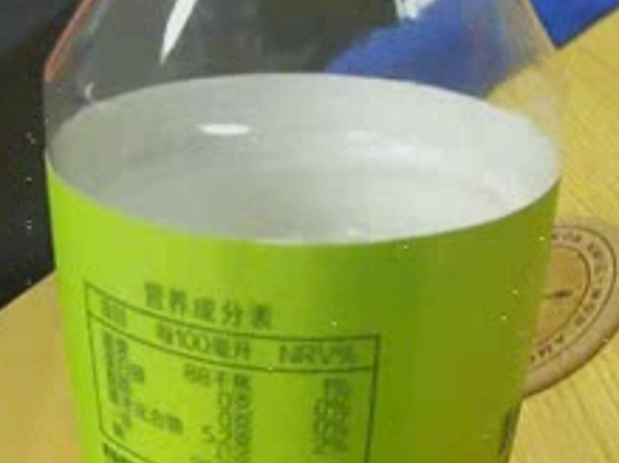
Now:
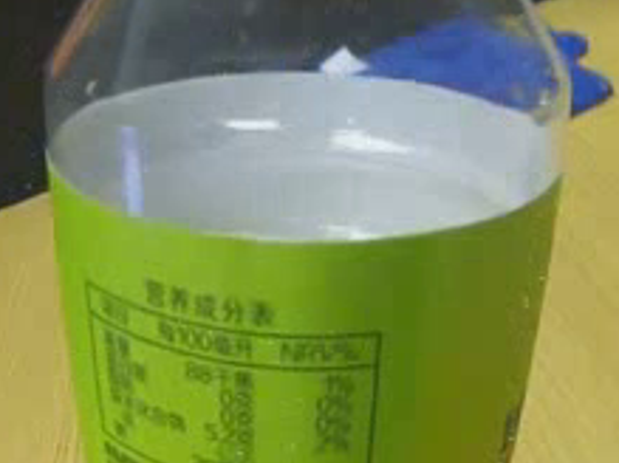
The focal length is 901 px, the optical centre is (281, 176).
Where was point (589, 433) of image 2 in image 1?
out of view
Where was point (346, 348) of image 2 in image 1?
moved
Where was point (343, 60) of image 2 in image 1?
moved
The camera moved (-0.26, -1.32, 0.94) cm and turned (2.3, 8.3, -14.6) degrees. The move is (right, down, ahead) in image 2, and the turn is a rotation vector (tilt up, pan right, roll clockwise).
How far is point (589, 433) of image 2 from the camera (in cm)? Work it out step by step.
In image 1: out of view, so can't triangulate
Estimated depth: about 25.8 cm
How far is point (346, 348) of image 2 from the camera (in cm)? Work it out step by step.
In image 1: it moved, so can't triangulate
Estimated depth: about 9.0 cm
